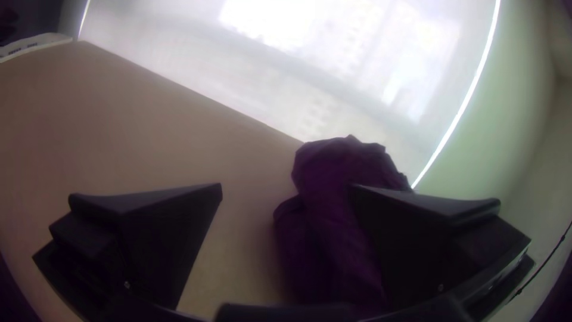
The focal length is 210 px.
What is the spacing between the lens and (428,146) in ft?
2.181

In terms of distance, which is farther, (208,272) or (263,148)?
(263,148)

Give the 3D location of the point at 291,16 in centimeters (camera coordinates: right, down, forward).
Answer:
(1.6, -39.6, 59.2)

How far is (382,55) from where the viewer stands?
59.7 cm

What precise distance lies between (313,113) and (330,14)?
1.148 feet

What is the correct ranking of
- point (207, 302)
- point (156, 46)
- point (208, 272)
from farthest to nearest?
point (156, 46), point (208, 272), point (207, 302)

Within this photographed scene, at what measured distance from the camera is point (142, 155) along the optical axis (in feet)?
0.791

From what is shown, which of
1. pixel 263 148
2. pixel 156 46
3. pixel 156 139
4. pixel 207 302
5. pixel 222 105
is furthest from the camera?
pixel 156 46

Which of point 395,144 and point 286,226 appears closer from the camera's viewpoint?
point 286,226

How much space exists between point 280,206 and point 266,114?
0.502m

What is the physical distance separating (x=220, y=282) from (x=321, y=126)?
61.6 centimetres

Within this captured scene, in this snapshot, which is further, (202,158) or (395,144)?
(395,144)

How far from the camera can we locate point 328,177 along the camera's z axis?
230 mm

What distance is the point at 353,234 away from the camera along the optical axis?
0.161 meters

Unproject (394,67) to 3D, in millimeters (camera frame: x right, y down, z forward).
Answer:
(369, -238, 602)

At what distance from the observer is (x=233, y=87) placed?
69.6 cm

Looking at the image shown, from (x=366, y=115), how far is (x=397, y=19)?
1.201 feet

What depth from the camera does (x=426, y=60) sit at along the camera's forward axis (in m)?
0.566

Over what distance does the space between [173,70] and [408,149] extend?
3.146 feet

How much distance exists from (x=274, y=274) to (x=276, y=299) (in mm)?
31

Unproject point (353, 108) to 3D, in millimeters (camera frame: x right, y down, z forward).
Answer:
(229, -96, 678)

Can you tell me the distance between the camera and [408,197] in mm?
64

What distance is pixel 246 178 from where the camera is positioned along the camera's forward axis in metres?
0.319
